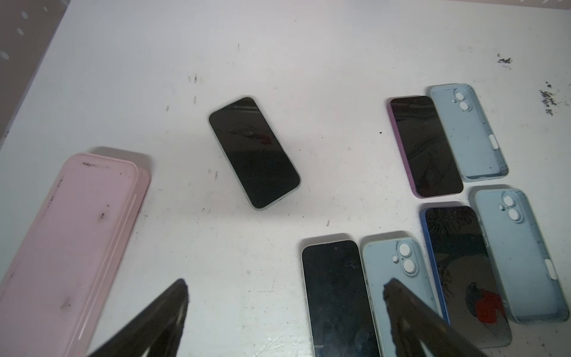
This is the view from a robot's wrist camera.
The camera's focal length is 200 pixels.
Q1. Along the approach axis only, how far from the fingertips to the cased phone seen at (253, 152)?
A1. Still 19.1 cm.

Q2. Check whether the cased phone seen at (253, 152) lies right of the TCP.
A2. No.

